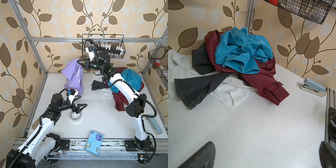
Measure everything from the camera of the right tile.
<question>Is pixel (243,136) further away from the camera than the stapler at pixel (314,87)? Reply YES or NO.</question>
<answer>NO</answer>
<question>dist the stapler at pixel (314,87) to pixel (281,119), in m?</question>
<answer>0.305 metres</answer>
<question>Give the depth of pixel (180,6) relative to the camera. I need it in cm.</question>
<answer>48.2 centimetres</answer>
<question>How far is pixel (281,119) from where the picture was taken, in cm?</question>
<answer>40.3 centimetres</answer>
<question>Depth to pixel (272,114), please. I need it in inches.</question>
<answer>16.3 inches</answer>
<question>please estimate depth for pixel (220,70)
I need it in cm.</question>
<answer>45.5 centimetres</answer>
